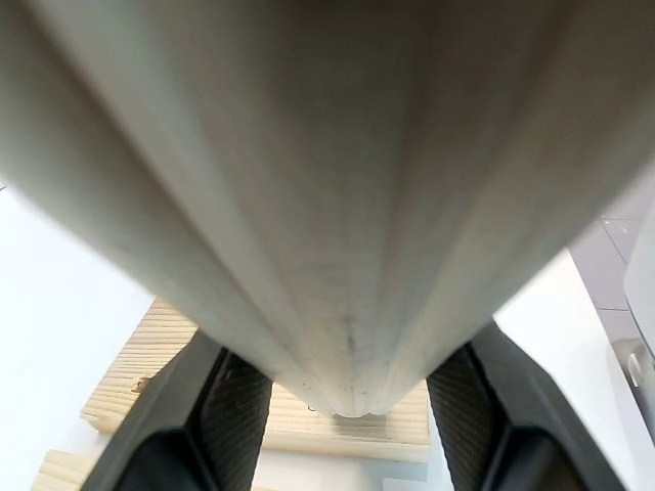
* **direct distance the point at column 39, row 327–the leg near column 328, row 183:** 40.4 centimetres.
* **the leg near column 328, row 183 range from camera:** 3.7 centimetres.
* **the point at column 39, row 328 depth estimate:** 30.4 centimetres.
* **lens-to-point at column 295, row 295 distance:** 5.2 centimetres.
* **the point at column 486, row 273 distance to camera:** 5.0 centimetres.
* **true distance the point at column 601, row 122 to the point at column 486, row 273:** 2.4 centimetres.
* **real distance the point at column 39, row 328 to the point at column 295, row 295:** 38.7 centimetres.
